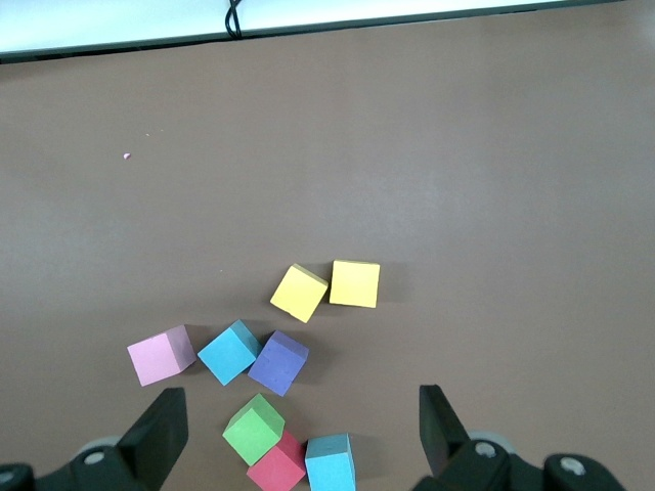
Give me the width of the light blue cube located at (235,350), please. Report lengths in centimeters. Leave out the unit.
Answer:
7.6
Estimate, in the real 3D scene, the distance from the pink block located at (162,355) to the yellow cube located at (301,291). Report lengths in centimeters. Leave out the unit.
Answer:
21.2
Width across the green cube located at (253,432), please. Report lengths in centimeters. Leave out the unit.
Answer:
7.7
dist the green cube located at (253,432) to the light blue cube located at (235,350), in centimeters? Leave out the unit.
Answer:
11.8
